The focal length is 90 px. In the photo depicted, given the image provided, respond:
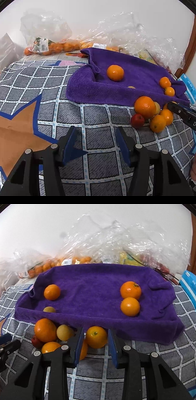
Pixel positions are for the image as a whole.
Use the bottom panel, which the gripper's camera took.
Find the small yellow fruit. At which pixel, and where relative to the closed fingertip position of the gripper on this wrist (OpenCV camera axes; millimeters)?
(49,309), offset (-91, -29, 33)

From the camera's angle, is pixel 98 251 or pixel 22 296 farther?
pixel 98 251

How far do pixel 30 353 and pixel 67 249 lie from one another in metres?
0.38

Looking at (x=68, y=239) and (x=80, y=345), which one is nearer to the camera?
(x=80, y=345)

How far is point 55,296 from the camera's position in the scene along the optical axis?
0.20 meters

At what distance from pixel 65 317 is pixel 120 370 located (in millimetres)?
113

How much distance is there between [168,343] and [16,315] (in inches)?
13.16

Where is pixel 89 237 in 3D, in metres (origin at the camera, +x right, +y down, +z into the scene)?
(-0.031, -0.257, 0.300)

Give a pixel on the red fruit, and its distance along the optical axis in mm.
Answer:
[36, 342], 120 mm

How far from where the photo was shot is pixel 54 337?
0.415ft

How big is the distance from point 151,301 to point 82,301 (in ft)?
0.51

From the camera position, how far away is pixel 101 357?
4.65 inches

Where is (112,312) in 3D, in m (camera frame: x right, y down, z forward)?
(0.028, 0.021, 0.171)

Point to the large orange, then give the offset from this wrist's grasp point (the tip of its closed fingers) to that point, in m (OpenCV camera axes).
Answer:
(45, 330), offset (-0.078, 0.000, -0.007)

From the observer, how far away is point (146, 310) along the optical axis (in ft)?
0.56

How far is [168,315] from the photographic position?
5.32 inches

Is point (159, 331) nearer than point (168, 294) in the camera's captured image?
Yes

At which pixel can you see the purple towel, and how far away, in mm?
(94,288), 232 mm

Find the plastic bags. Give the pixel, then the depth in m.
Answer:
(109,243), 0.293 m

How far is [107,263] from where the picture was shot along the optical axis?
0.27 metres

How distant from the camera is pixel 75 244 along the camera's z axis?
314 mm

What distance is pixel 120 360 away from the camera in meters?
0.06
